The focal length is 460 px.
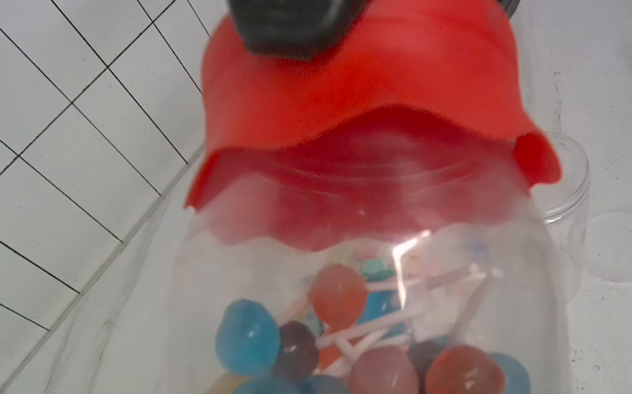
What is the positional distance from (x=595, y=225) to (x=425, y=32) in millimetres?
362

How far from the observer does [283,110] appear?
2.54 inches

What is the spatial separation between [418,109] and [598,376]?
31.4 cm

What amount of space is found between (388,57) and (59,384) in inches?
20.76

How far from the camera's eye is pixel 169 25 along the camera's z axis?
2.080ft

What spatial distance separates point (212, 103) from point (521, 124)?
0.049 meters

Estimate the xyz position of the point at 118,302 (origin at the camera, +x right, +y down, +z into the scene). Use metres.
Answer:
(-0.211, 0.112, 0.514)

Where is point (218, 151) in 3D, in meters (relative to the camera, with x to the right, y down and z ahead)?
(-0.014, -0.006, 0.072)

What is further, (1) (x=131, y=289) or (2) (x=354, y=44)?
(1) (x=131, y=289)

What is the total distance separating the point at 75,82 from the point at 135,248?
183 millimetres

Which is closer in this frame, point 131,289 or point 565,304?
point 565,304

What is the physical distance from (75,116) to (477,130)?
58.6 cm

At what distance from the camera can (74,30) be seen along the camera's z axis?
1.825 ft

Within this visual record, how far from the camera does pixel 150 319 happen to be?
48.1 cm

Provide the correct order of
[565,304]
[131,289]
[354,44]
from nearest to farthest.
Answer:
[354,44]
[565,304]
[131,289]

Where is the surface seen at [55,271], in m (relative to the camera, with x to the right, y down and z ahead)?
(-0.304, 0.088, 0.574)

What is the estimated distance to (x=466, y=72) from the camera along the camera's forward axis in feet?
0.218

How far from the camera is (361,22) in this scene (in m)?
0.064

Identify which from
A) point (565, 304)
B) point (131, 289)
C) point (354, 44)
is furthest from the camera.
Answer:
point (131, 289)

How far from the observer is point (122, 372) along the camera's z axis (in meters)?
0.452

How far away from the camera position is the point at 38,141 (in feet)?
1.787

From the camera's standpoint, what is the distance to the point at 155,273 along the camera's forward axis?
1.706ft
